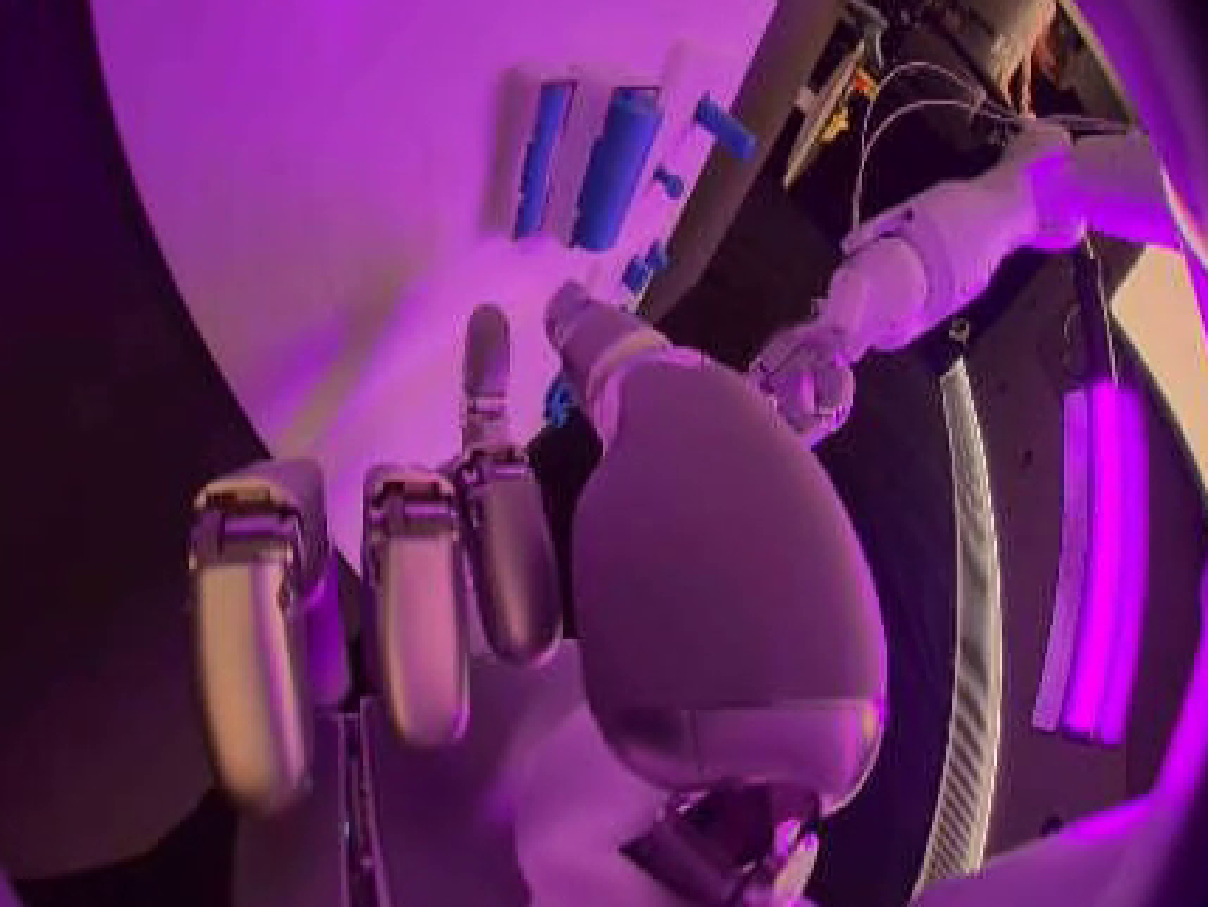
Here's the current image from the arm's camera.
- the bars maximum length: 6.5 cm
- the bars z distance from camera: 14.3 cm
